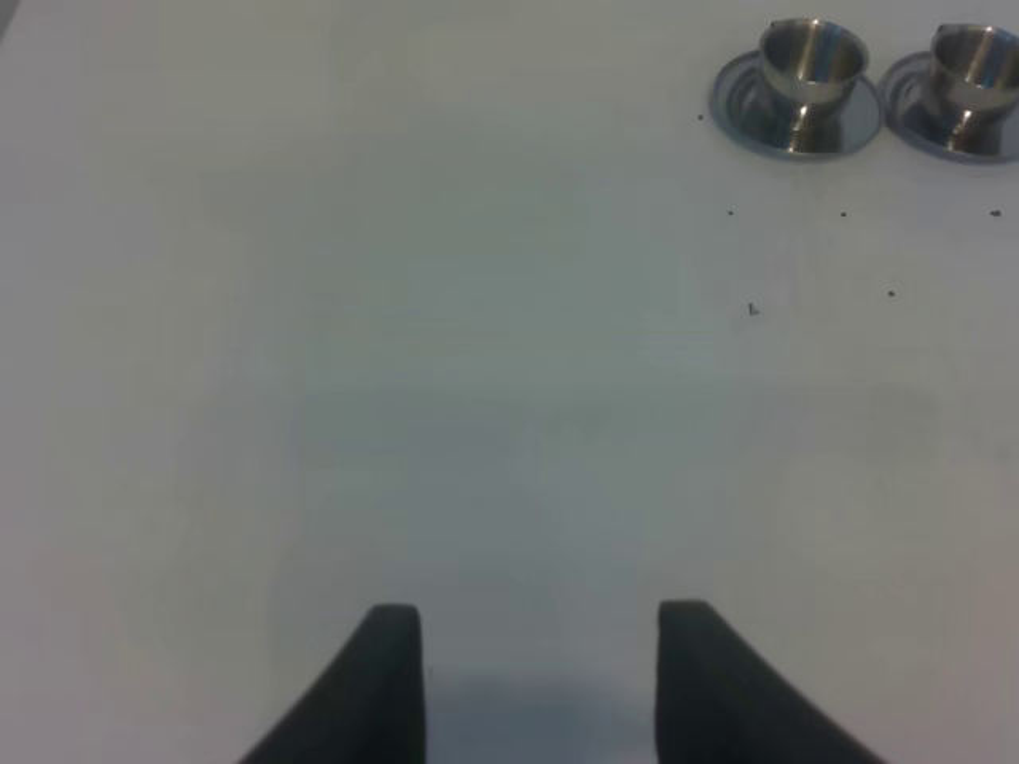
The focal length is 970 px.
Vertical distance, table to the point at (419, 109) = 0.0 inches
